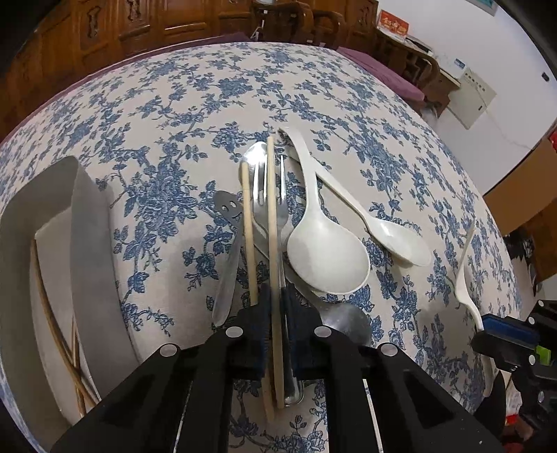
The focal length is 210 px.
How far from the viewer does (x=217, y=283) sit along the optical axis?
132 millimetres

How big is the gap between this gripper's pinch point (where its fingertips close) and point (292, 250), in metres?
0.028

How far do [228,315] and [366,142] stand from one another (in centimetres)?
23.5

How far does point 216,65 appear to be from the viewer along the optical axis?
10.53 inches

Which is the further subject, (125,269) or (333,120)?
(333,120)

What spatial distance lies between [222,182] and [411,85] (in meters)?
1.142

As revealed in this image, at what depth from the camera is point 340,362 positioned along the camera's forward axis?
0.201ft

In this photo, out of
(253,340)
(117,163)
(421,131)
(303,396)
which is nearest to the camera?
(253,340)

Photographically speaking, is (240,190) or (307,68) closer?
(240,190)

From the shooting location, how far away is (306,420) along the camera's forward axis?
0.331 ft

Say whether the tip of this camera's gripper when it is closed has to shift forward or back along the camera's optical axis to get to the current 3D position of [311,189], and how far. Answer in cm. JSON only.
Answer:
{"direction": "forward", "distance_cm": 2.6}

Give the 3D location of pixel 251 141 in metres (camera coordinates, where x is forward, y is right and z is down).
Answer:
(0.190, -0.026, -0.091)

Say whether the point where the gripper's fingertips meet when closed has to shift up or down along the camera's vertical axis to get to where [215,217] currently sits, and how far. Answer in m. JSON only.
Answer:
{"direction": "up", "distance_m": 0.049}

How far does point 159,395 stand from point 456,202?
1.149ft

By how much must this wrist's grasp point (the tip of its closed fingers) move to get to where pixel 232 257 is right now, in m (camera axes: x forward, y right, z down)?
(0.010, -0.030, -0.021)

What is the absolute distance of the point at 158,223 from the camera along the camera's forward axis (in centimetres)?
14.1

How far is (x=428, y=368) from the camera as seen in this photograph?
0.408 feet

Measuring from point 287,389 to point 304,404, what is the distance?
17mm

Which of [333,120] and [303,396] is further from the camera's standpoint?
[333,120]

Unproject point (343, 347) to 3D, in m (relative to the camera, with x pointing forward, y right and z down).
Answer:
(0.069, 0.024, 0.041)

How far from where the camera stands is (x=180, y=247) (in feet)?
0.449

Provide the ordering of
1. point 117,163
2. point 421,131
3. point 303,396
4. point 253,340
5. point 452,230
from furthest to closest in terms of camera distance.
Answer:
point 421,131 > point 452,230 > point 117,163 > point 303,396 > point 253,340

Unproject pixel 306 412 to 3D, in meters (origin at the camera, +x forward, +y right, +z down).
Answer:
(0.104, 0.019, 0.114)

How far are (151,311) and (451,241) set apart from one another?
29.2cm

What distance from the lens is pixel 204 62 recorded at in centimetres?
27.0

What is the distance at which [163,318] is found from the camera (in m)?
0.115
